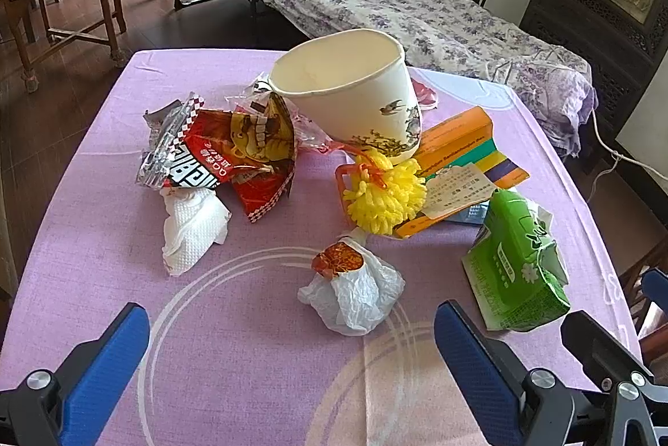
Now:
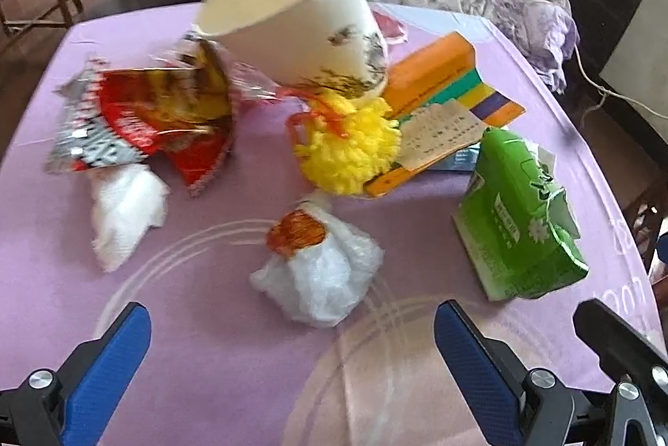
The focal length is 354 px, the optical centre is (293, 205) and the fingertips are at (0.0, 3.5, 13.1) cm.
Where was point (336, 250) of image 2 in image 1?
[370, 276]
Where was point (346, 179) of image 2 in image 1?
[382, 221]
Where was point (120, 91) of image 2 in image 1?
[206, 127]
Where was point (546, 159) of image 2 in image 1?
[544, 217]
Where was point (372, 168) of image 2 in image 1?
[403, 214]
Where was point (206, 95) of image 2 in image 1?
[272, 140]
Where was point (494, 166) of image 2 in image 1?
[499, 220]
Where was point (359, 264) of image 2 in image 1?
[386, 289]
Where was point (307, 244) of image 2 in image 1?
[348, 269]
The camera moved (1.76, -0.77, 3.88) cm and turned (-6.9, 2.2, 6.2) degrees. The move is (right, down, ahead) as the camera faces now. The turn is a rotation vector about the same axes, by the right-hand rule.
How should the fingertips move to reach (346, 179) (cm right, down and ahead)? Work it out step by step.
Same point in image 1: (382, 221)
Lens distortion: small
Without the rotation = (382, 221) rotated by (6.9, -2.2, -6.2) degrees = (367, 169)
Disparity in x = 367 − 346 = 21 px
Pixels from centre = 367 − 293 = 74 px
Depth = (focal length × move right − pixels from centre × move ahead) ÷ disparity = (354 × 1.76 − 74 × 3.88) ÷ 21 = (623.04 − 287.12) ÷ 21 = 335.92 ÷ 21 = 16.0 cm
Right of the camera = (x − centre x) × depth ÷ focal length = (346 − 293) × 16.0 ÷ 354 = 2.4 cm
Down from the camera = (y − centre y) × depth ÷ focal length = (179 − 205) × 16.0 ÷ 354 = -1.2 cm
From the fingertips = (right, down, depth) − fingertips = (2.4, -1.2, 16.0) − (0.0, 3.5, 13.1) = (2.4, -4.7, 2.9) cm
Would the fingertips close on that exact spot? no
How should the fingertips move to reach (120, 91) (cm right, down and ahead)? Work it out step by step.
Same point in image 1: (206, 127)
Lens distortion: too large to triangulate
Estimated depth ≈ 14.6 cm
Right of the camera ≈ -8.2 cm
Down from the camera ≈ -5.4 cm
From the fingertips = (right, down, depth) − fingertips = (-8.2, -5.4, 14.6) − (0.0, 3.5, 13.1) = (-8.2, -8.9, 1.5) cm
Would the fingertips close on that exact spot? no
